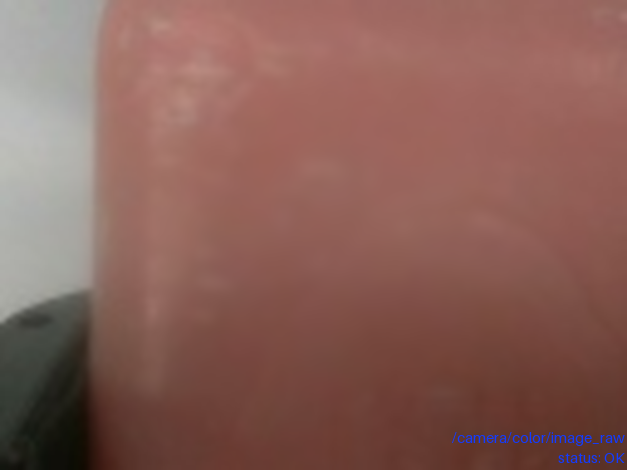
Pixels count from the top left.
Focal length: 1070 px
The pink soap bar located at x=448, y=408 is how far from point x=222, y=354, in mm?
Approximately 15 millimetres.
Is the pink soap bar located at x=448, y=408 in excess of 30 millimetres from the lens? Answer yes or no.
Yes.
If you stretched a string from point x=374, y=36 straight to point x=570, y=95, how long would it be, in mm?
Approximately 12 millimetres.
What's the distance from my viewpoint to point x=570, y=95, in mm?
Approximately 66 millimetres.
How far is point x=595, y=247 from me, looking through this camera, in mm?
Approximately 67 millimetres.
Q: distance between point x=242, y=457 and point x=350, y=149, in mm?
Approximately 21 millimetres.
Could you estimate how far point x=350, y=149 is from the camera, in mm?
Approximately 66 millimetres.
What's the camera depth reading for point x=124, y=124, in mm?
Approximately 69 millimetres.
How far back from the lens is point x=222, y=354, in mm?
Approximately 67 millimetres.
